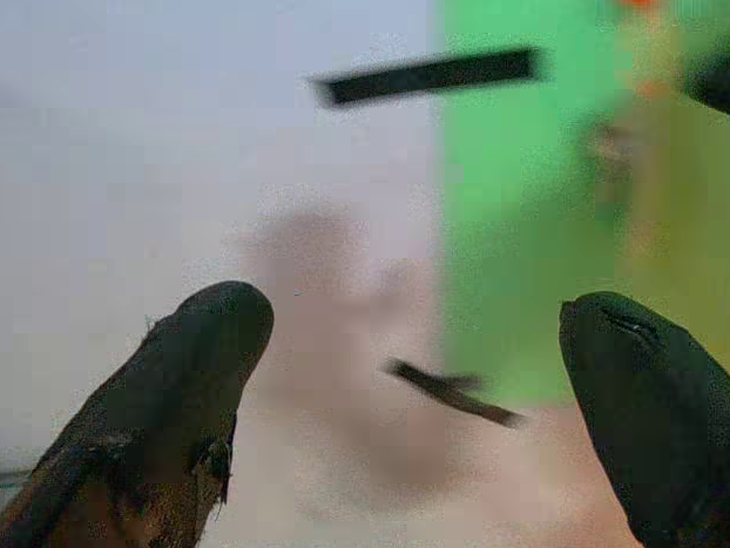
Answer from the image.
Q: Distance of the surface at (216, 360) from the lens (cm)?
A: The distance from the camera to the surface at (216, 360) is 7.5 centimeters.
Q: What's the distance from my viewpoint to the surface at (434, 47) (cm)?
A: The camera is separated from the surface at (434, 47) by 24.4 centimeters.
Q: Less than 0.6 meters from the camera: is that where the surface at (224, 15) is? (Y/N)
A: Y.
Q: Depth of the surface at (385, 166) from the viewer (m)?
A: From the viewpoint of this photo, the surface at (385, 166) is 0.277 meters away.
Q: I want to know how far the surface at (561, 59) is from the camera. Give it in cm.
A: The surface at (561, 59) has a depth from the camera of 24.3 centimeters.
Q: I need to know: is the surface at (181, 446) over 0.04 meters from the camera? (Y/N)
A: Y.
